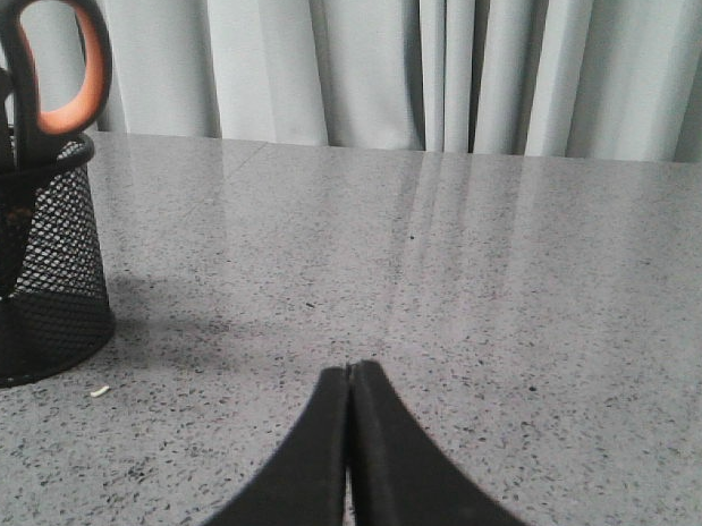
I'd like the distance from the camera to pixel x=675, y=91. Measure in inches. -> 22.7 inches
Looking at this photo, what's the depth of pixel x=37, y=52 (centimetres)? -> 64.9 centimetres
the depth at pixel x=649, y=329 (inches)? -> 11.9 inches
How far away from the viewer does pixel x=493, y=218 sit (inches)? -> 17.7 inches
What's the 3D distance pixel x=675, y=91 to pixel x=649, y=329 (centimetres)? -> 38.7 centimetres
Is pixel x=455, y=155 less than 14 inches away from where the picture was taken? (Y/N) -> N
